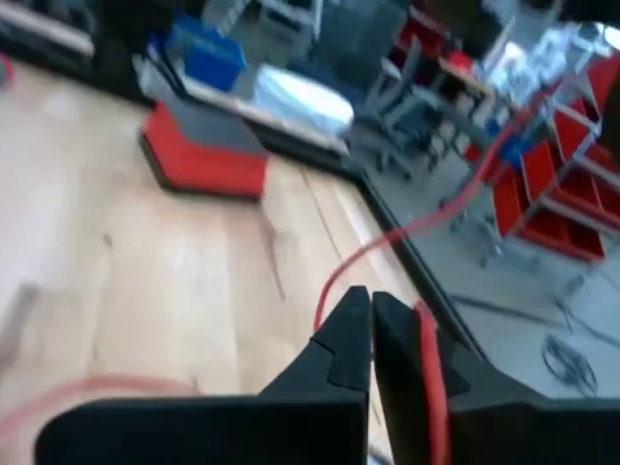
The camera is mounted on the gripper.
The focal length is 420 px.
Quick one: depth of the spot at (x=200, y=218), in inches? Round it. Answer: About 15 in
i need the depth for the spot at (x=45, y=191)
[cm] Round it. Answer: About 33 cm
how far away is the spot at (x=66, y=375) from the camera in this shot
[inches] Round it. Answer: About 9 in
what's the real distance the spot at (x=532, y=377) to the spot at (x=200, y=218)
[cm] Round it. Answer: About 207 cm
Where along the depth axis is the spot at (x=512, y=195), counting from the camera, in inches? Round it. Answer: About 114 in
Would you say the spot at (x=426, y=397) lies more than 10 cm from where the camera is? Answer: No
